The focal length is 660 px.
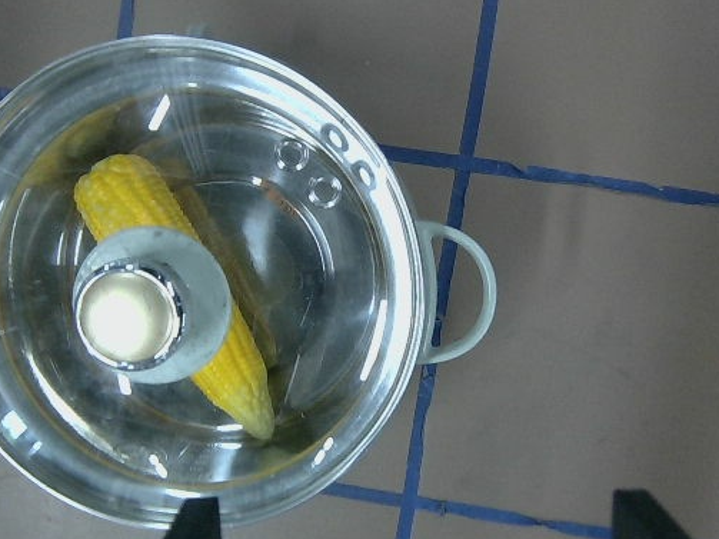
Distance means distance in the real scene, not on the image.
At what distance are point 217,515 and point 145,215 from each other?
0.26 m

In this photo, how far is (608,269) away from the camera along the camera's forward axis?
1.437 feet

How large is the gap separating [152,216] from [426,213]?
176mm

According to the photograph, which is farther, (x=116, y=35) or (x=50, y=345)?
(x=116, y=35)

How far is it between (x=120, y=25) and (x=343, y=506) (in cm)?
36.1

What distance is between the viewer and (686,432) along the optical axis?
0.44 meters

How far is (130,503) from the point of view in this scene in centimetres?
33.1

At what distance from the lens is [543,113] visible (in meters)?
0.43

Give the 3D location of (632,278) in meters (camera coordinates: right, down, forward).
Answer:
(0.180, 0.006, 0.438)

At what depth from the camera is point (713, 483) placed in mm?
445

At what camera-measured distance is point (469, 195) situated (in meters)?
0.44

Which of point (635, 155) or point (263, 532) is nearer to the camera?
point (635, 155)

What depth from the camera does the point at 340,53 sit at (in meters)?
0.44

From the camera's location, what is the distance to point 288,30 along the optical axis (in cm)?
43.9

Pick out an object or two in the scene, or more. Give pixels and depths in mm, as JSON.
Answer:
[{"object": "lid", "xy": [319, 298], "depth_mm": 404}, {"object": "corn", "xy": [235, 362], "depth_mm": 368}]

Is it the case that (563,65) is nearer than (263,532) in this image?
Yes

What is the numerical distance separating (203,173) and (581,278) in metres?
0.25

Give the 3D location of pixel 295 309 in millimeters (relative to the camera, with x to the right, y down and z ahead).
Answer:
(-40, 25, 419)
